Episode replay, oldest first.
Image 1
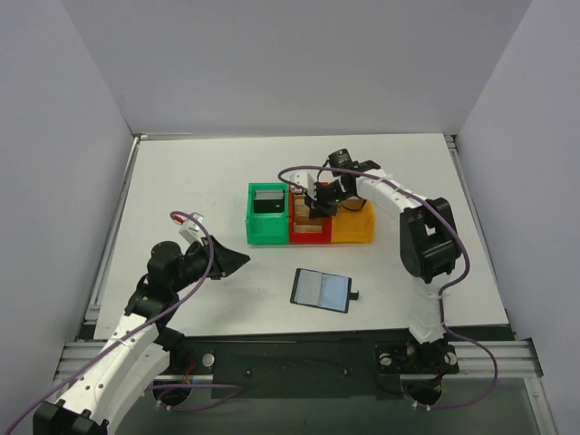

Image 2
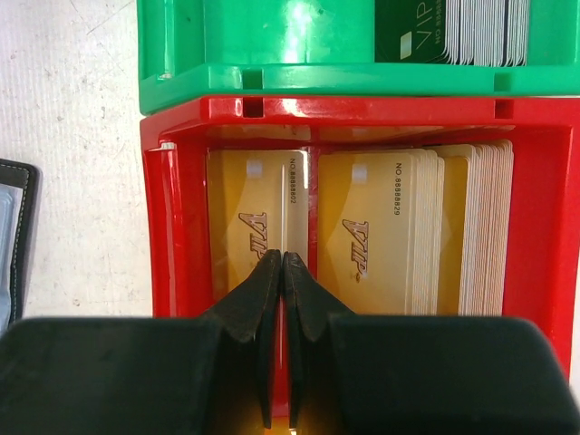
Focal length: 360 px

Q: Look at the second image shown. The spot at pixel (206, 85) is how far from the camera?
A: 121 mm
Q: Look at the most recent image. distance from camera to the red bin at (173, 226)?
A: 156 mm
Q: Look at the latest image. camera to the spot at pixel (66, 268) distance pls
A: 204 mm
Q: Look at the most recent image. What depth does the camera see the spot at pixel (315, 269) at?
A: 205 mm
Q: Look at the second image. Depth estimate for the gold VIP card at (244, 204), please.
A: 198 mm
